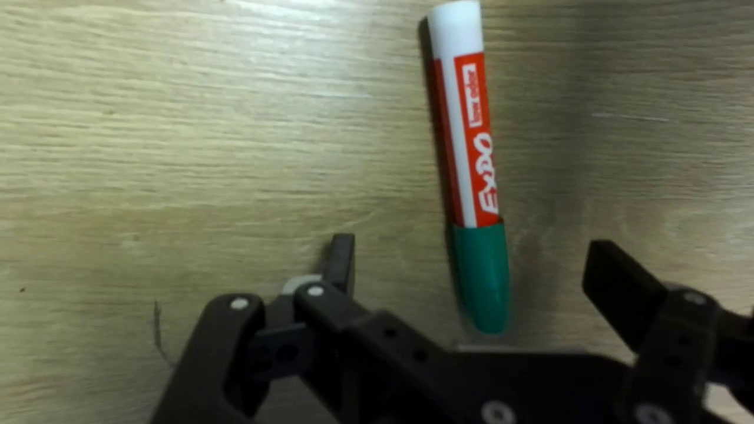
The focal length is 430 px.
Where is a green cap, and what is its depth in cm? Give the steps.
Pixel: (480, 248)
Opposite edges: (458, 281), (509, 276)
Size in pixels = sqrt((509 - 458)^2 + (281 - 276)^2) = 51 px
Real size: about 2.1 cm
Depth = focal length * real size / size in pixels = 430 * 2.1 / 51 = 17.7 cm
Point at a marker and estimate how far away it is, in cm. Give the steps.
Pixel: (454, 18)
Opposite edges: (449, 169), (493, 164)
Size in pixels = sqrt((493 - 449)^2 + (169 - 164)^2) = 44 px
Real size: about 1.6 cm
Depth = focal length * real size / size in pixels = 430 * 1.6 / 44 = 15.6 cm
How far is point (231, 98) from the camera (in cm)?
14.9
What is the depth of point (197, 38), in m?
0.142
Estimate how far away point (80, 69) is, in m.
0.136
